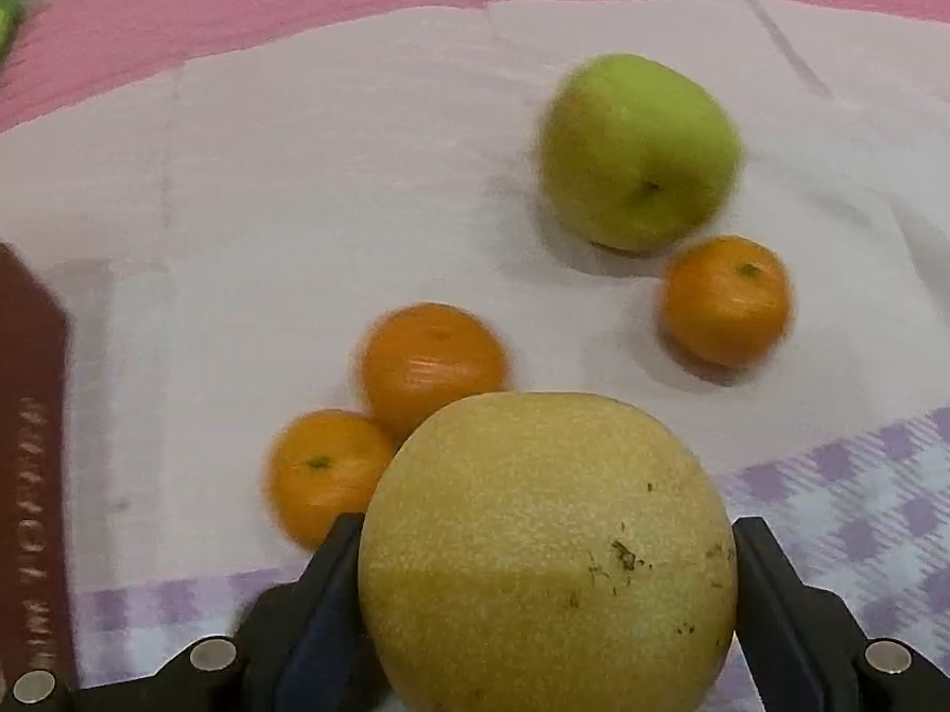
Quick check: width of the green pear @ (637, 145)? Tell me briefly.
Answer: 61 mm or so.
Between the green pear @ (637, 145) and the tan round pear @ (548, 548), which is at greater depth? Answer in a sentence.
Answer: It would be the green pear.
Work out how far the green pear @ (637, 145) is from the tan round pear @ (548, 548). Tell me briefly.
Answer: Straight line: 125 mm.
